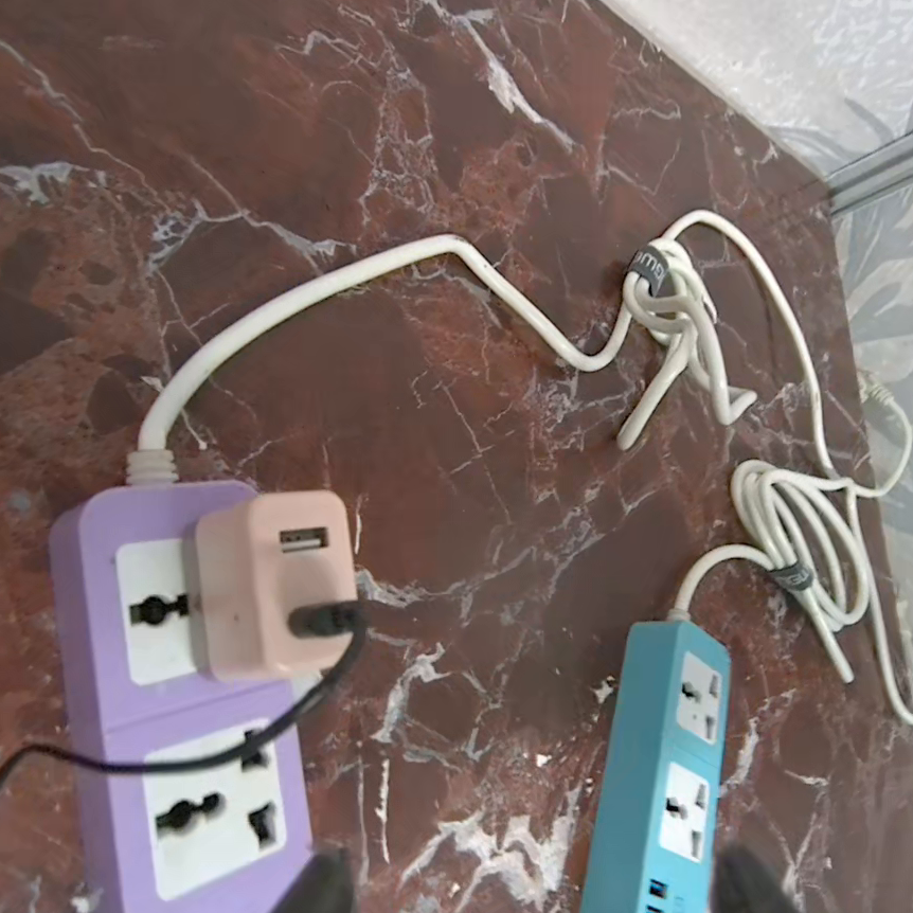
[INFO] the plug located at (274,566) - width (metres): 0.04
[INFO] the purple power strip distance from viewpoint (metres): 0.18
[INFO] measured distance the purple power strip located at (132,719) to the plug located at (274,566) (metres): 0.06
